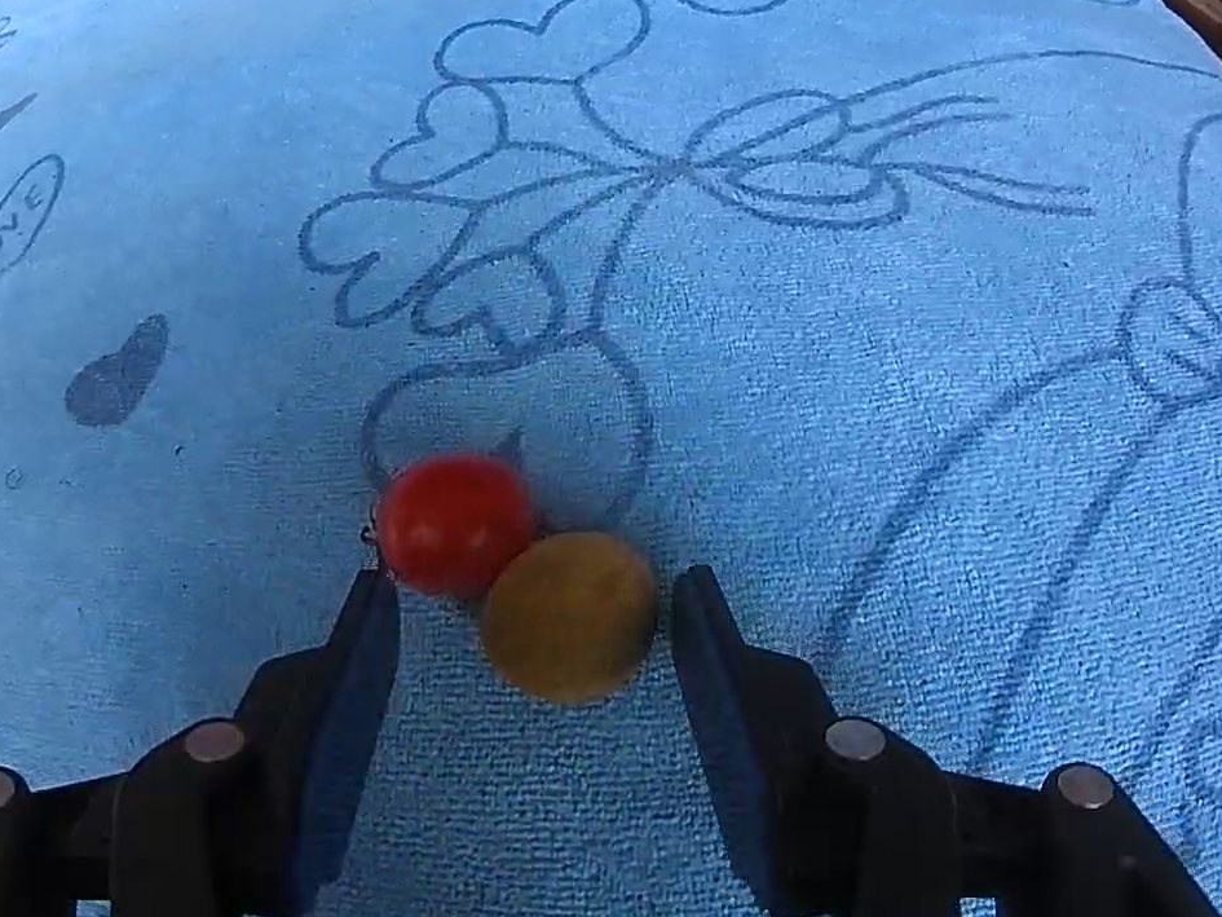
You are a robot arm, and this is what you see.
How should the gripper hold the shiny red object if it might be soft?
Gently, with a light squeeze.
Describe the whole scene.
A blue textured cloth with dark line drawings, including heart shapes and a bow, covers most of the view. A glossy red round object and a yellow-brown round one rest on it, touching each other. Two black gripper fingers reach in from the bottom, one on each side of them.
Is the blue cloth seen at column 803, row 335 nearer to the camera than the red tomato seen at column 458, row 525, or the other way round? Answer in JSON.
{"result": "red tomato"}
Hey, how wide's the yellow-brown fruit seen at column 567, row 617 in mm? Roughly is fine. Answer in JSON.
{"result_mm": 25}
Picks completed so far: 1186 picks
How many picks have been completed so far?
So far, 1186 picks have been completed.
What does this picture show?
Two black gripper fingers are open around a shiny red round object and a yellow-brown round object on a blue cloth.
